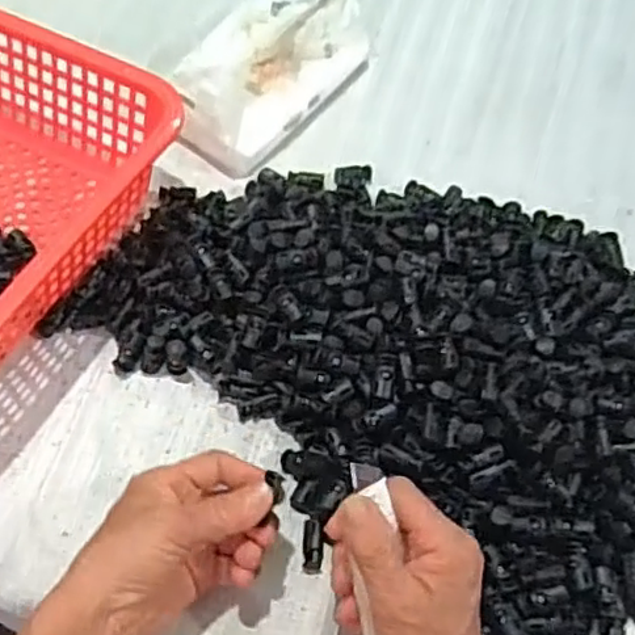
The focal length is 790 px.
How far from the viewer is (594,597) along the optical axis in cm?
43.7

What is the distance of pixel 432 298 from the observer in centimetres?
50.2

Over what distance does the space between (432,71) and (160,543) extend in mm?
472

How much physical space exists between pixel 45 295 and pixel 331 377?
187mm

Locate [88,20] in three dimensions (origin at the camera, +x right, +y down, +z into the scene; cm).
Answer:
(-19.2, -24.4, 67.0)

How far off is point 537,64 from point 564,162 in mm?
103

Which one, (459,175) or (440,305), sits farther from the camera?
(459,175)

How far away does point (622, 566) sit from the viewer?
44.5cm

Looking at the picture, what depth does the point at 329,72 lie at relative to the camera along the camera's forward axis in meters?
0.645

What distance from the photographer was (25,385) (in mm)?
479

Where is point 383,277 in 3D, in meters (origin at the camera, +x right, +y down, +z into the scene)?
(0.039, -0.023, 0.507)

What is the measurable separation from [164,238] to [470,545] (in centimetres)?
28.0

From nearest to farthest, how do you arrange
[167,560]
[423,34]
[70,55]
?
[167,560]
[70,55]
[423,34]

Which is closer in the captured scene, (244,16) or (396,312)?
(396,312)

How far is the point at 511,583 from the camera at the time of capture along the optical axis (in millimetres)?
432

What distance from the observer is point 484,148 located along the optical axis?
2.080 feet

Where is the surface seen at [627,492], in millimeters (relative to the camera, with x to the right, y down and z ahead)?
(169, 99, 456)

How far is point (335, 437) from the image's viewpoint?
46.4 cm

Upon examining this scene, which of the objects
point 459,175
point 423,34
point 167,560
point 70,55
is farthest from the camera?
point 423,34

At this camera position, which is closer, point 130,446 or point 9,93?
point 130,446

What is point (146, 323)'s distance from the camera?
498 millimetres

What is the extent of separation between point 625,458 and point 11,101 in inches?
18.79

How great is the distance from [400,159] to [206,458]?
0.997 ft
